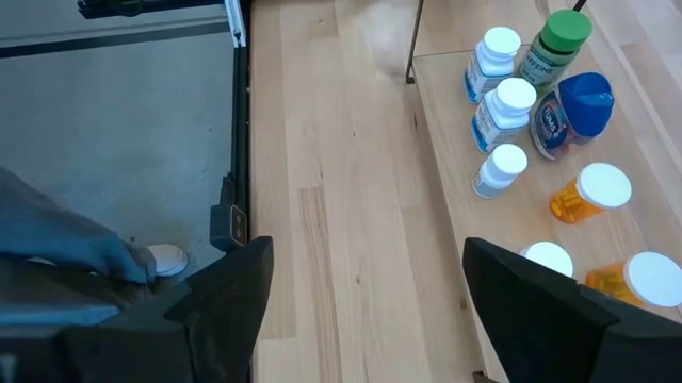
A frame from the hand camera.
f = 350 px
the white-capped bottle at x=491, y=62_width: 0.049 m.
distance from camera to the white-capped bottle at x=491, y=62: 0.386 m.
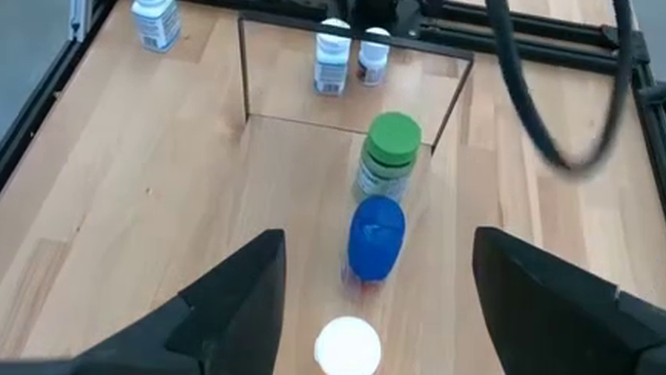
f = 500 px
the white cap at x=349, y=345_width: 0.044 m.
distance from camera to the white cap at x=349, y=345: 0.347 m.
